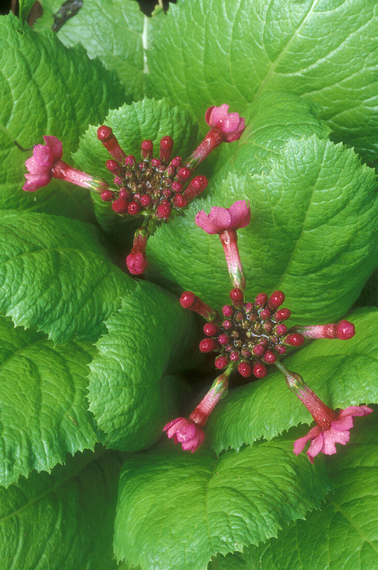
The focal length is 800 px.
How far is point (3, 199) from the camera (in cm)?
22.0
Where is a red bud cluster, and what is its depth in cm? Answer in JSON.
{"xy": [148, 180], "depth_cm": 20.3}
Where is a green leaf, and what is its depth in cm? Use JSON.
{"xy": [139, 368], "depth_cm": 18.5}
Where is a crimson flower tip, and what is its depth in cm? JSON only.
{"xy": [330, 433], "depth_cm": 17.4}
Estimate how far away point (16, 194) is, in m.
0.221
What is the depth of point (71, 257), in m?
0.198
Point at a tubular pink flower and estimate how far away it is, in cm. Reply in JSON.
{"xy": [322, 417], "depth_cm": 17.4}
